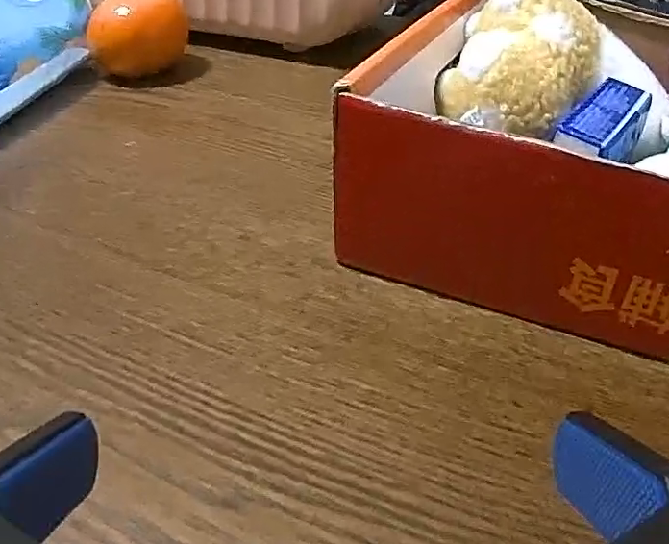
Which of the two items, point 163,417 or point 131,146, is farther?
point 131,146

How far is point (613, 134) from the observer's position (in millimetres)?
255

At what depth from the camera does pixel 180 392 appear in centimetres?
22.1

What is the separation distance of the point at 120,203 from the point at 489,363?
176 mm

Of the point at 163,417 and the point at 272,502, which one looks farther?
the point at 163,417

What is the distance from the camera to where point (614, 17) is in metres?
0.379

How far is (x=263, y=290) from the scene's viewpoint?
0.264m

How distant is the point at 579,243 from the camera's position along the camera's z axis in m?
0.222

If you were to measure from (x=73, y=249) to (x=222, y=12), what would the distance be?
237mm

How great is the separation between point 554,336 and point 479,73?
110 mm

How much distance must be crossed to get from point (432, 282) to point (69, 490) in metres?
0.164

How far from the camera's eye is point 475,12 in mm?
350

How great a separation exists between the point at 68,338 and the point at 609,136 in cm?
20.9

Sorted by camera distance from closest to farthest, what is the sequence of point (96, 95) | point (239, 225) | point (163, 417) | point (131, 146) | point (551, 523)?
point (551, 523) → point (163, 417) → point (239, 225) → point (131, 146) → point (96, 95)

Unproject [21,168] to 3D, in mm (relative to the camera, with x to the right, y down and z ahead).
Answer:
(-156, -51, 333)

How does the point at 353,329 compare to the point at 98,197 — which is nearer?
the point at 353,329

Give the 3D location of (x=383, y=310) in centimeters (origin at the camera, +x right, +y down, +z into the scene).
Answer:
(1.7, 1.4, 25.5)

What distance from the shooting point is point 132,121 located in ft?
1.233

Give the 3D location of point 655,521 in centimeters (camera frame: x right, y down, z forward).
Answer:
(4.0, 3.2, 8.0)

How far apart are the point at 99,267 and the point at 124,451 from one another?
0.094 metres

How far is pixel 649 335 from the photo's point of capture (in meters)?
0.230

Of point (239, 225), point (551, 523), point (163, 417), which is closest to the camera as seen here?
point (551, 523)

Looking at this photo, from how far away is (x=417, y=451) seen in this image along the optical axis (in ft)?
0.673
